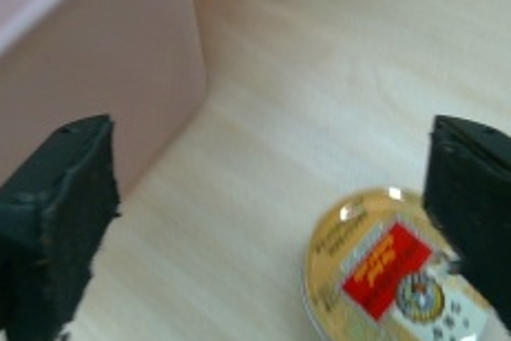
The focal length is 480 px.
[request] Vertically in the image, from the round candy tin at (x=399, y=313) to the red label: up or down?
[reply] Up
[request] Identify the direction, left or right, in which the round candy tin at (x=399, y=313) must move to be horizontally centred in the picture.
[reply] Left
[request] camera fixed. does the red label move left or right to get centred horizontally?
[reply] Left
